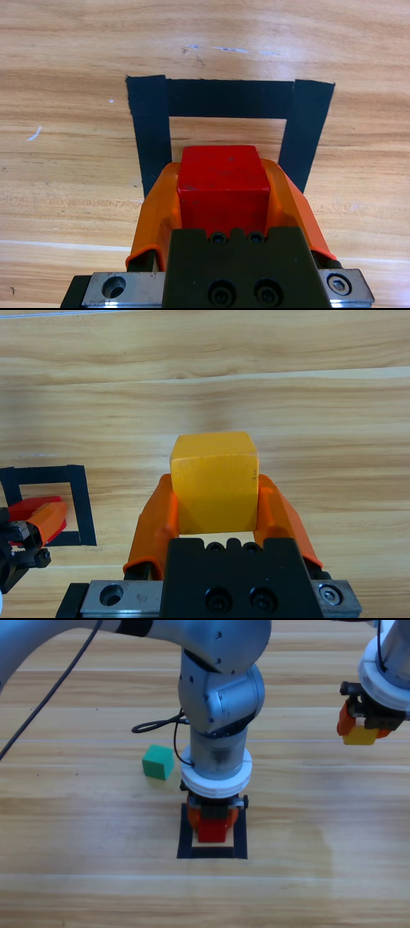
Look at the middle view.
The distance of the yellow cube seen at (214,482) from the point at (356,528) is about 25.7cm.
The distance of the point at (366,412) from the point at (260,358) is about 12.5cm.
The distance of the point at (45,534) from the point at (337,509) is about 31.0cm.
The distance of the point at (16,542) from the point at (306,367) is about 31.6cm.
